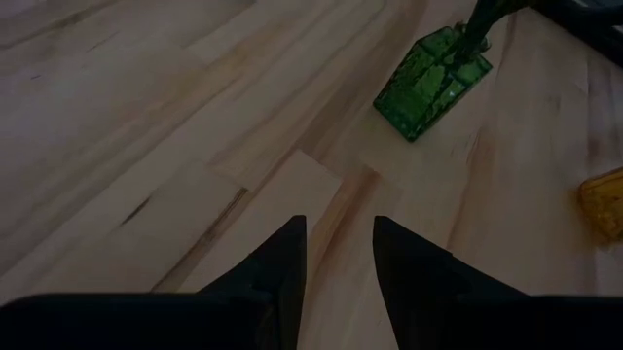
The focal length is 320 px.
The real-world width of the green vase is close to 7.2 cm.
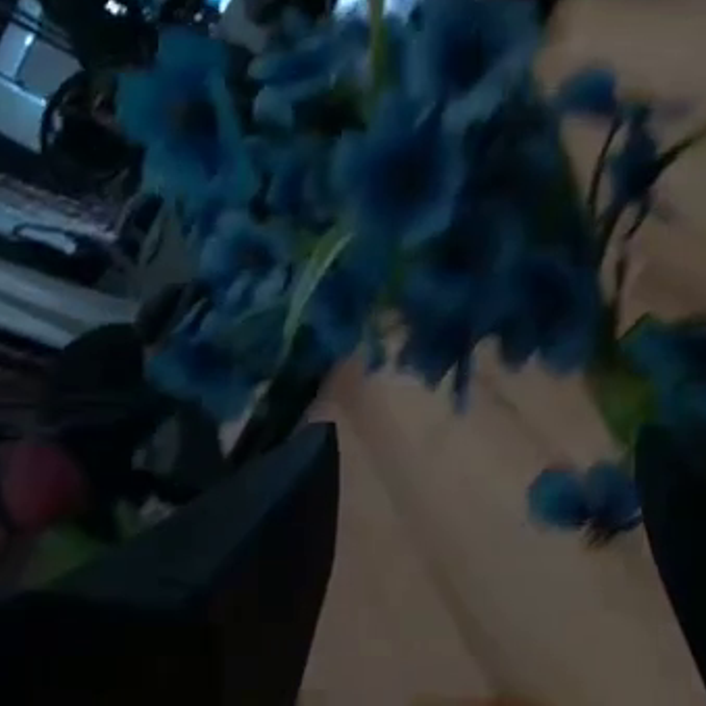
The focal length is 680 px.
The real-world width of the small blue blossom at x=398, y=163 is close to 3.0 cm.
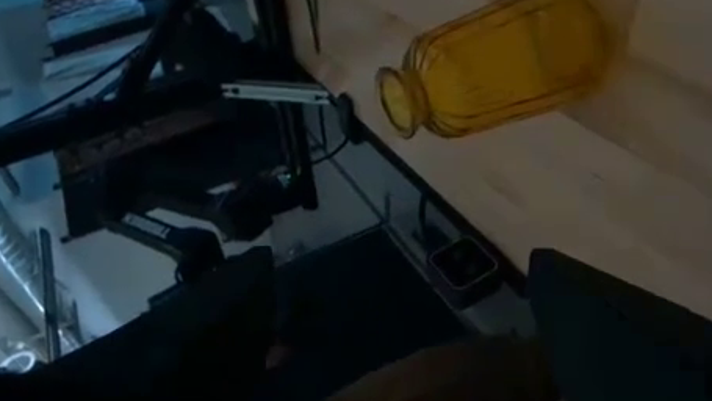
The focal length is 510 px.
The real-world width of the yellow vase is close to 5.4 cm.
